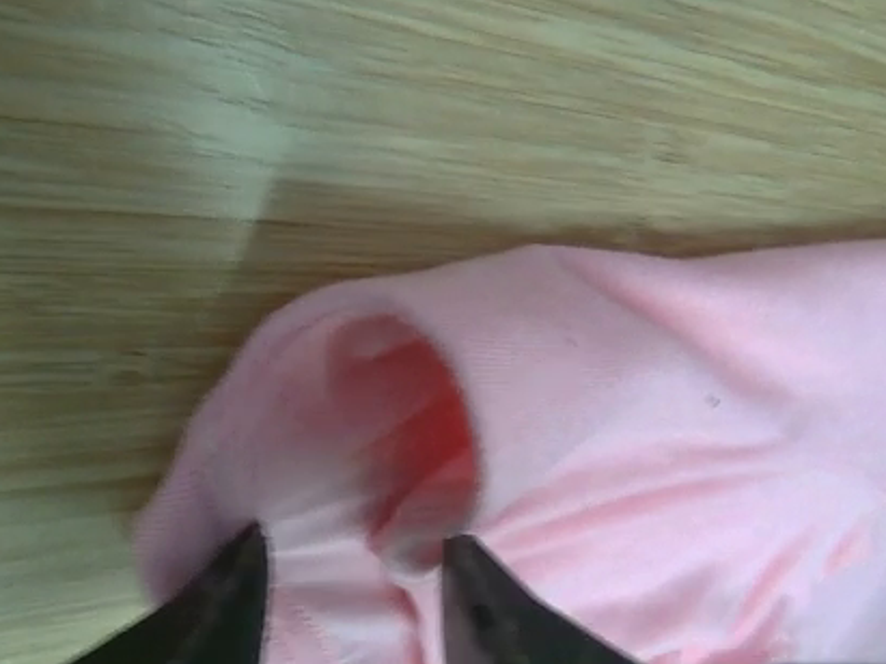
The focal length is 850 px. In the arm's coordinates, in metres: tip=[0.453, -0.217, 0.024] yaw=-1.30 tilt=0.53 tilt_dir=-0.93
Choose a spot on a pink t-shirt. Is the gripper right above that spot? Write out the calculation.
Pink t-shirt: pixel (718, 412)
Spot straight below the gripper: (343, 524)
Error right in the picture ≈ 0.084 m
Error up in the picture ≈ 0.000 m
Picture right, in the arm's axes = (cos(yaw), sin(yaw)) = (cos(-1.30), sin(-1.30)) = (0.267, -0.964)
Picture up, in the arm's axes = (-sin(yaw), cos(yaw)) = (0.964, 0.267)
Move = error right * picture right + error up * picture up = 0.084 * (0.267, -0.964) + 0.000 * (0.964, 0.267) = (0.022, -0.081) m
New position = tip + move = (0.453, -0.217) + (0.022, -0.081) = (0.475, -0.298) m
Length of the move = sqrt(0.022^2 + (-0.081)^2) = 0.084 m
Lined up (within 0.02 m)? 0.084 >= 0.02, so no
